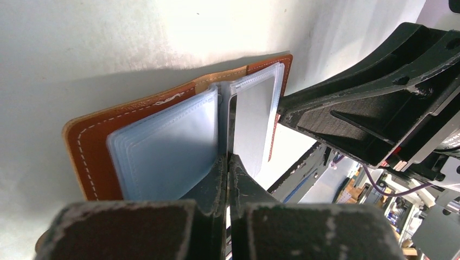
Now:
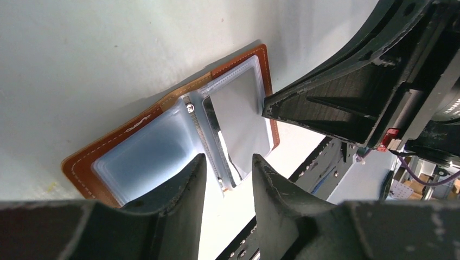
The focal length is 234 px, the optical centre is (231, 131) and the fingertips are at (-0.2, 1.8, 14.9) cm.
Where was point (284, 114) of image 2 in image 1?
[303, 124]
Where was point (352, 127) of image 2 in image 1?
[364, 147]
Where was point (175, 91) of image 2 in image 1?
[211, 75]
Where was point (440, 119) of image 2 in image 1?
[438, 148]
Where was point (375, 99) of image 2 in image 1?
[394, 124]
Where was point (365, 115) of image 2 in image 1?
[384, 138]
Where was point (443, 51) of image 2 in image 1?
out of view
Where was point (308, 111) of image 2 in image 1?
[327, 125]
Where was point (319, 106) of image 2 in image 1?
[339, 122]
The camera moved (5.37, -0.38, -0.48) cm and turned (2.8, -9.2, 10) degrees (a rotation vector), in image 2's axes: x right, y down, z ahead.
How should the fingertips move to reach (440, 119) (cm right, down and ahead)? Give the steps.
In image 1: (438, 148)
Lens distortion: small
With the camera's turn undone = (438, 148) rotated by (-2.8, 9.2, -10) degrees = (518, 117)
Disparity in x = 518 - 440 = 78 px
Pixels from centre = 518 - 231 = 287 px
Depth = (focal length * move right - pixels from centre * move ahead) / disparity = (234 * 5.37 - 287 * (-0.48)) / 78 = (1256.58 - (-137.76)) / 78 = 1394.34 / 78 = 17.9 cm
Right of the camera ≈ 16.3 cm
Down from the camera ≈ -0.9 cm
From the fingertips = (right, down, depth) - fingertips = (16.3, -0.9, 17.9) - (-0.2, 1.8, 14.9) = (16.5, -2.7, 3.0) cm
Between the fingers? no
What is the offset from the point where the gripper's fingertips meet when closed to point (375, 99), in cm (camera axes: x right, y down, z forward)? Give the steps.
In image 1: (394, 124)
Lens distortion: small
With the camera's turn undone = (394, 124) rotated by (-2.8, 9.2, -10) degrees = (453, 100)
Disparity in x = 453 - 375 = 78 px
Pixels from centre = 453 - 231 = 222 px
Depth = (focal length * move right - pixels from centre * move ahead) / disparity = (234 * 5.37 - 222 * (-0.48)) / 78 = (1256.58 - (-106.56)) / 78 = 1363.14 / 78 = 17.5 cm
Right of the camera ≈ 10.9 cm
Down from the camera ≈ -2.4 cm
From the fingertips = (right, down, depth) - fingertips = (10.9, -2.4, 17.5) - (-0.2, 1.8, 14.9) = (11.1, -4.2, 2.6) cm
Between the fingers? no
